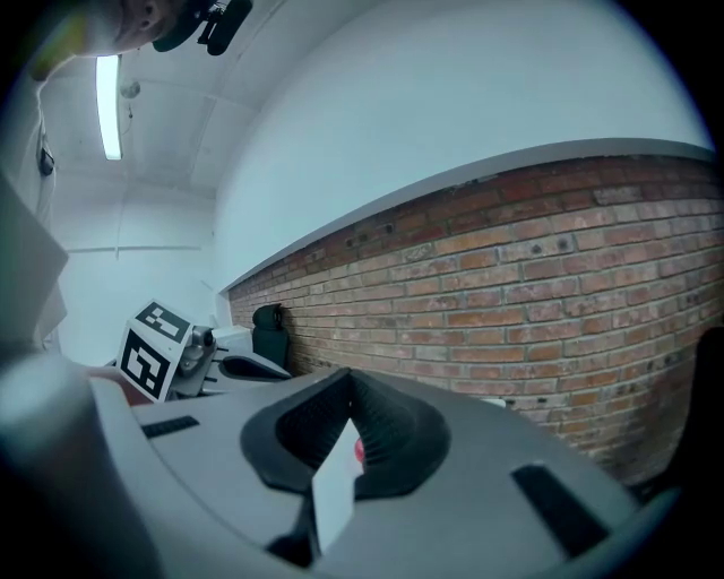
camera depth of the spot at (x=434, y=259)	513 mm.
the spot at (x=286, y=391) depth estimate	74 mm.
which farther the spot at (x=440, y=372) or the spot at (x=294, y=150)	The spot at (x=294, y=150).
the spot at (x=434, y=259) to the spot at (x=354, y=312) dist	384 mm.
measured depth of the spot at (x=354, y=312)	718 mm.
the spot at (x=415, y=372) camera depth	566 mm.
